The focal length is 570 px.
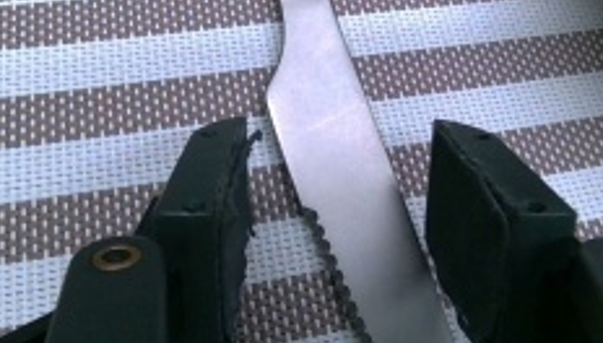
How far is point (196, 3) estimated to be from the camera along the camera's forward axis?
4.99 inches

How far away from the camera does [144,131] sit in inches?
4.54

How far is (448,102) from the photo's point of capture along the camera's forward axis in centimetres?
12.6

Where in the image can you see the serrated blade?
(328,115)

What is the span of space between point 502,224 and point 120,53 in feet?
0.28

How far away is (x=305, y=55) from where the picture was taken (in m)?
0.12

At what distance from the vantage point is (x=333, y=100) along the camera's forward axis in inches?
4.77

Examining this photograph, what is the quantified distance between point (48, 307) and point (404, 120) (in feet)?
0.26

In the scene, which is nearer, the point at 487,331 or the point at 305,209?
the point at 487,331

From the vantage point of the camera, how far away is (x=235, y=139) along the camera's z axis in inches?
3.55

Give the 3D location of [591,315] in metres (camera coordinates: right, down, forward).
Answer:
(0.032, 0.016, 0.064)

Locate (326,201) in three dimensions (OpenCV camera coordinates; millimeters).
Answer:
(5, 6, 113)

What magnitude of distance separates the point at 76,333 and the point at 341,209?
65 millimetres

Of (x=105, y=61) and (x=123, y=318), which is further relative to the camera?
(x=105, y=61)

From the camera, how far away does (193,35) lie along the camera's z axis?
0.12m

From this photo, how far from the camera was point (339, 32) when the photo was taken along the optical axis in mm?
127

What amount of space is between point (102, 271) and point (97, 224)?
0.04 metres

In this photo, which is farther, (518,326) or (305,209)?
(305,209)
